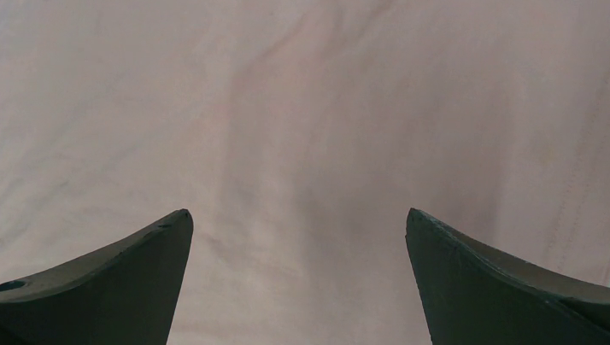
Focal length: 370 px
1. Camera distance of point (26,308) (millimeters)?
60 millimeters
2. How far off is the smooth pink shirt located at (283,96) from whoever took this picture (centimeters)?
21.5 centimeters
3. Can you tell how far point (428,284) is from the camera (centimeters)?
12.5 centimeters
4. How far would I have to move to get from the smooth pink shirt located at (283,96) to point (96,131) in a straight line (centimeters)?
13.4 centimeters
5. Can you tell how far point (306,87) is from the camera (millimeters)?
211 millimeters
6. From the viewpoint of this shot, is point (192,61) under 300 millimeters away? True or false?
true
